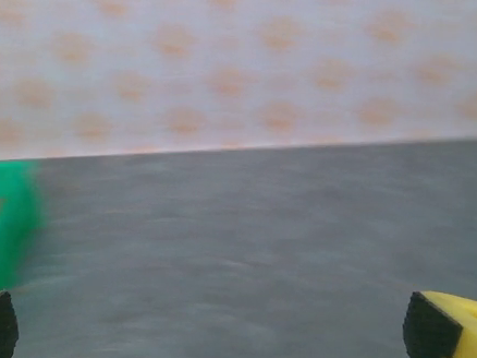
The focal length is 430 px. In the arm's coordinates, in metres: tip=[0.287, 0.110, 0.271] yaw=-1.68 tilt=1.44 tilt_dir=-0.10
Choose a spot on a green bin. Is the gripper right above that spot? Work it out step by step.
Green bin: at (2, 205)
Where the gripper would land: below the picture
Offset right in the picture ≈ -0.233 m
Offset up in the picture ≈ 0.281 m
Picture right, in the arm's axes = (cos(yaw), sin(yaw)) = (cos(-1.68), sin(-1.68)) = (-0.109, -0.994)
Picture up, in the arm's axes = (-sin(yaw), cos(yaw)) = (0.994, -0.109)
Move = offset right × picture right + offset up × picture up = -0.233 × (-0.109, -0.994) + 0.281 × (0.994, -0.109) = (0.305, 0.201) m
Target = tip + move = (0.287, 0.110) + (0.305, 0.201) = (0.592, 0.311) m
Distance to move = √(0.305² + 0.201²) = 0.365 m
Lined up (within 0.02 m)? 0.365 ≥ 0.02, so no
